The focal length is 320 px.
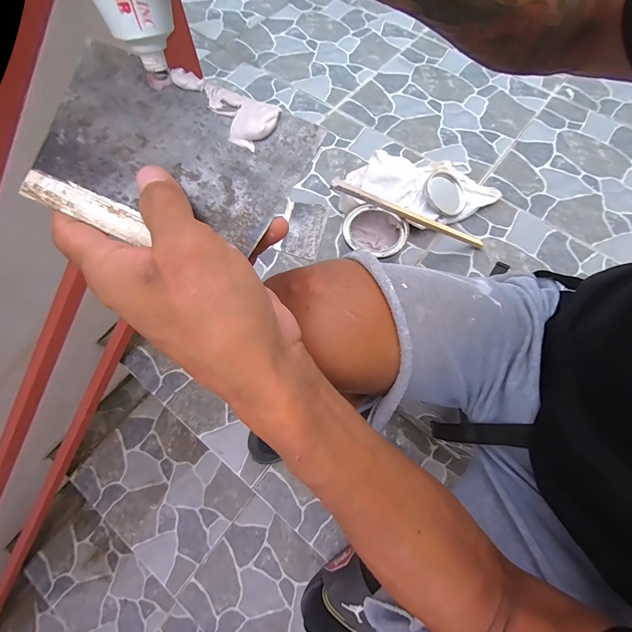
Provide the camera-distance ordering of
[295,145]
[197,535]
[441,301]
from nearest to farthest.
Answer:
[295,145]
[441,301]
[197,535]

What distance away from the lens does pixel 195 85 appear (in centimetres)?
16.5

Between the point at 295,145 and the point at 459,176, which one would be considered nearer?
the point at 295,145

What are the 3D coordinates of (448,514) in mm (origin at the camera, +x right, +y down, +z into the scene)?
(86, 128, 206)

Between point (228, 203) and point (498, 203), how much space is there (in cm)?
69.1

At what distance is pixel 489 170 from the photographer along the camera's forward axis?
0.711m

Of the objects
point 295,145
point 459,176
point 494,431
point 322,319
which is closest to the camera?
point 295,145

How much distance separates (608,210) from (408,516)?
820 millimetres

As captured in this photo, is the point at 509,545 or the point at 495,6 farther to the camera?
the point at 509,545

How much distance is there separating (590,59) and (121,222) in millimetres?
362

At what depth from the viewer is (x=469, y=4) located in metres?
0.208

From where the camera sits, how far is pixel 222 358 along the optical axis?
0.128m

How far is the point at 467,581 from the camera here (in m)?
0.195

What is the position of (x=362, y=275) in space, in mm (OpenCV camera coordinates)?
(34, -30, 232)

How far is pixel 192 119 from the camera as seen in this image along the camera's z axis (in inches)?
6.48

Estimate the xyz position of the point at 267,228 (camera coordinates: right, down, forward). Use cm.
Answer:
(-2.4, -4.3, 15.6)

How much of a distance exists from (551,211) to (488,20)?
1.927 feet

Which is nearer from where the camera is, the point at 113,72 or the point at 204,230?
the point at 204,230

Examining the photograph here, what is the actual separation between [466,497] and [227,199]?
40.9 cm

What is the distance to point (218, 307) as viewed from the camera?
0.409 ft

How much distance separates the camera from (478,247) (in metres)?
0.624

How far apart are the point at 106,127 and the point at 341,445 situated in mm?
204

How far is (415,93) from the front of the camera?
798mm
